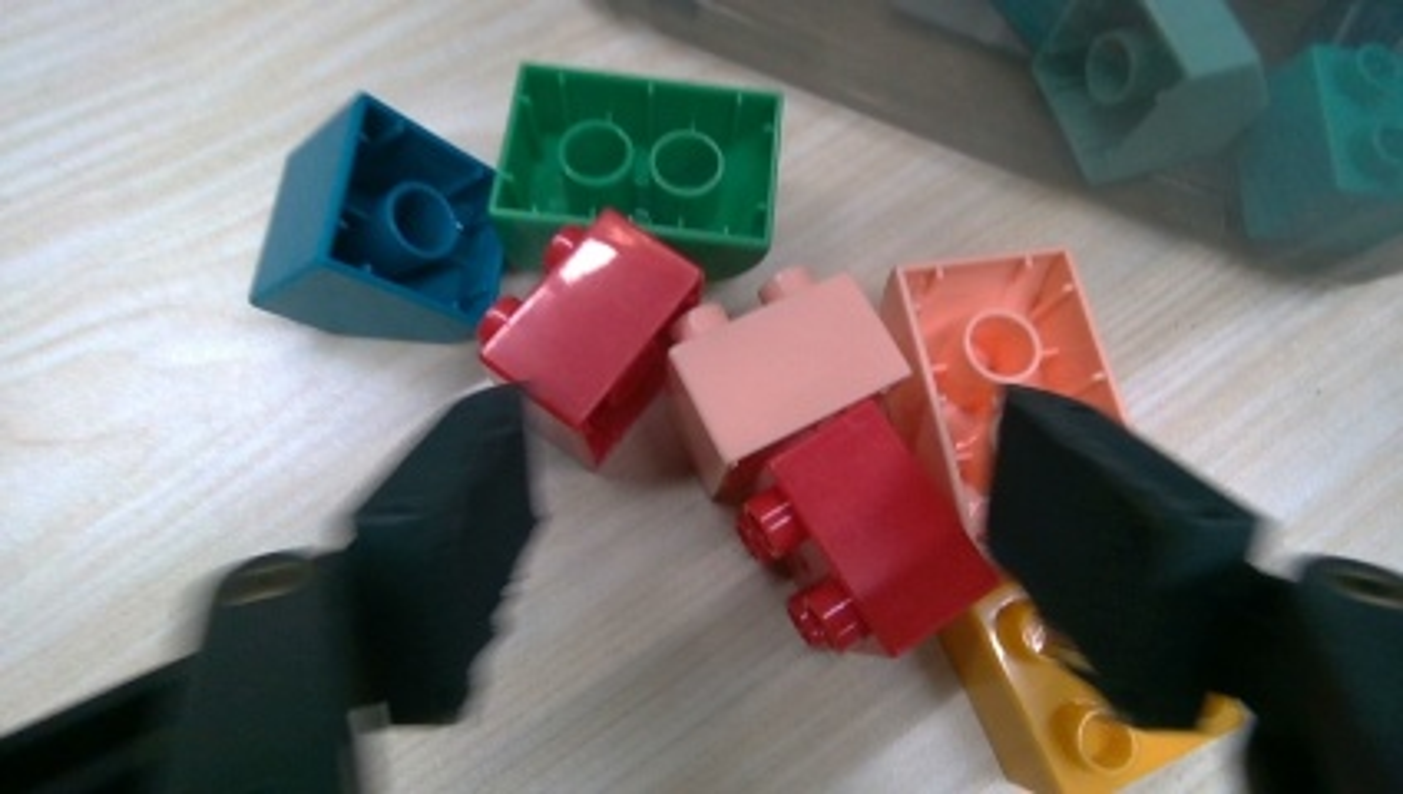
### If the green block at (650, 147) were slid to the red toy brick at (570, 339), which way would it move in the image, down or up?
Down.

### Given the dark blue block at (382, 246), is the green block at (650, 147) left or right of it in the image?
Right.

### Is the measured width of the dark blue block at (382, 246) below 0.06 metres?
Yes.

